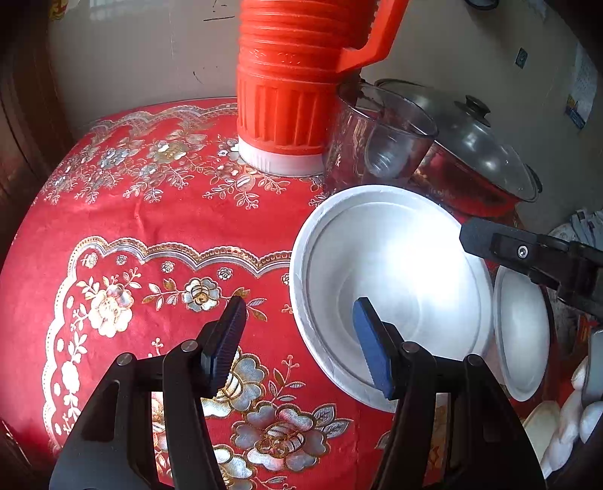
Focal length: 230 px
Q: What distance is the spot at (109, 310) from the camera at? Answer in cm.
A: I'd estimate 14.0 cm.
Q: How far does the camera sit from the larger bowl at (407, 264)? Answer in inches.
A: It's 7.1 in away.
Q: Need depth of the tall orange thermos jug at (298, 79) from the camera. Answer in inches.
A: Roughly 5.9 in.
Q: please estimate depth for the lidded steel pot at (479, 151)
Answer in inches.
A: Approximately 10.5 in.
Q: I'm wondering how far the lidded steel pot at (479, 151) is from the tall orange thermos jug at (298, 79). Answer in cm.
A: Roughly 31.4 cm.
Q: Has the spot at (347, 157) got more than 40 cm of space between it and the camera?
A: No
